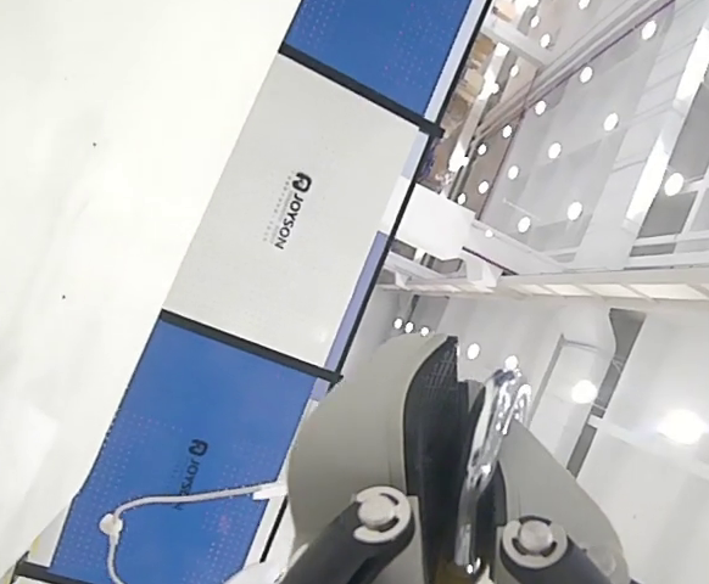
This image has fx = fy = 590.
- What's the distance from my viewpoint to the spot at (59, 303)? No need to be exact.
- roughly 14 in
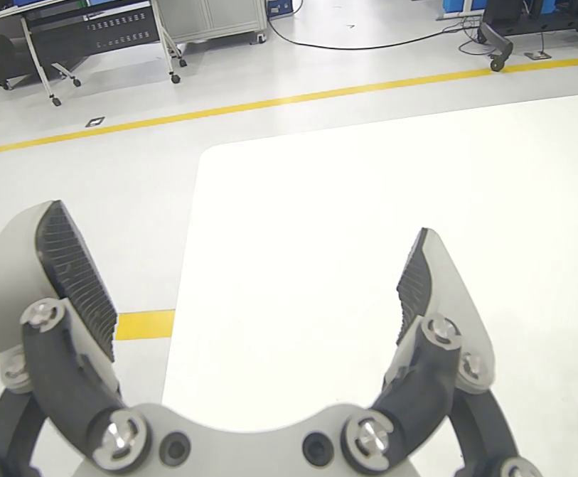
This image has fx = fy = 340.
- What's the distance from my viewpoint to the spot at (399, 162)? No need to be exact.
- roughly 17 in
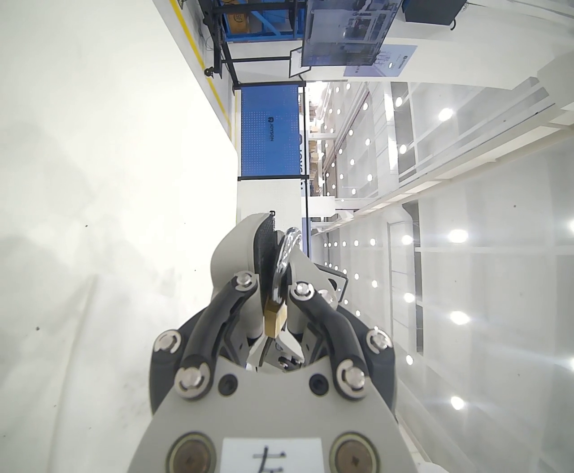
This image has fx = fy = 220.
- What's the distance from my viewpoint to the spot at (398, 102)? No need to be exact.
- roughly 287 in
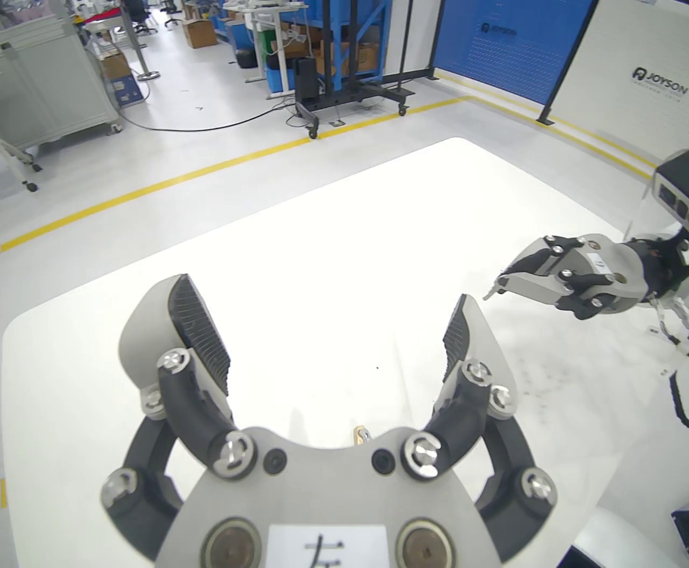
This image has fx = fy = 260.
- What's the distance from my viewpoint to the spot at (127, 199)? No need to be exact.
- roughly 64 in
